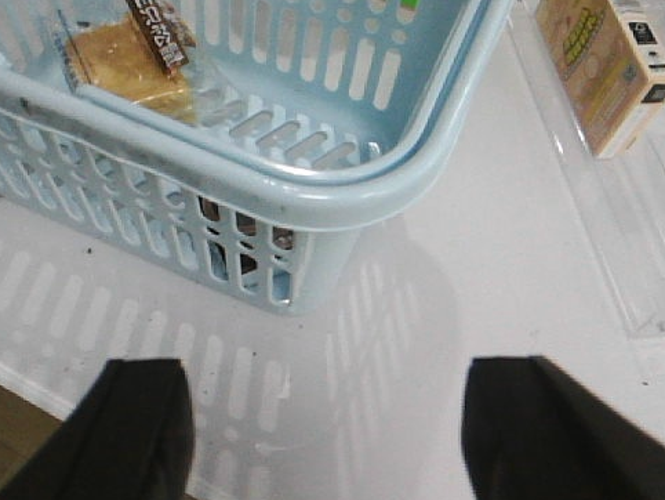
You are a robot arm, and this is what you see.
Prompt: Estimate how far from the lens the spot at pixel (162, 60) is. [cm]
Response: Its depth is about 43.5 centimetres.

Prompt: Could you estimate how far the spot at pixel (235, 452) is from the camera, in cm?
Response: I'd estimate 38.1 centimetres.

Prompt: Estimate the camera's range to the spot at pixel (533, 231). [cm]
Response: The depth is 47.7 centimetres.

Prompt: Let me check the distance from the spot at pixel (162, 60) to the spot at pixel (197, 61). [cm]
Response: They're about 7.5 centimetres apart.

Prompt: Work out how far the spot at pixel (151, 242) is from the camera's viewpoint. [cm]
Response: It's about 39.3 centimetres away.

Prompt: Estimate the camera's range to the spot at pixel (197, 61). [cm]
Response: Depth: 50.7 centimetres.

